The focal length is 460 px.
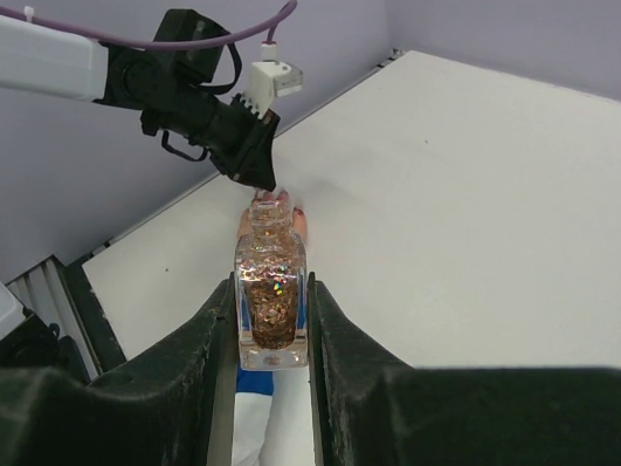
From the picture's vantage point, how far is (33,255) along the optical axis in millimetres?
694

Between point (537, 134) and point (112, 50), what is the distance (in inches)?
21.19

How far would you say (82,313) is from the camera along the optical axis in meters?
0.616

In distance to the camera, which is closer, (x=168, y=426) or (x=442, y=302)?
(x=168, y=426)

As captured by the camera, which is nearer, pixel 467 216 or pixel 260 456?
pixel 260 456

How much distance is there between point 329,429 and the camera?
8.0cm

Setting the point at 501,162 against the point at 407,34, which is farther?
the point at 407,34

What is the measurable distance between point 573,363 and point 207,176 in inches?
24.32

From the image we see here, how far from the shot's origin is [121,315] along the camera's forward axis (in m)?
0.588

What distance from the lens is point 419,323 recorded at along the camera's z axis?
0.474m

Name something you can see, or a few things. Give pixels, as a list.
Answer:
- small square clear-glass polish bottle (270, 299)

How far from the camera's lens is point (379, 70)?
34.07 inches

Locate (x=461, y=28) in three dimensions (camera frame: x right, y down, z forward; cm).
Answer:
(25.5, -34.5, 77.7)

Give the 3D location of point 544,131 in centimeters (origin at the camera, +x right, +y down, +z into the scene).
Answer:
(31.8, -13.8, 63.1)

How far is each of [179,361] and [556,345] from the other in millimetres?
428

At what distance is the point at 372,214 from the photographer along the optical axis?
1.967 feet

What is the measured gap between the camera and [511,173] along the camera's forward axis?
23.21 inches

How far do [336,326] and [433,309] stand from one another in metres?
0.400
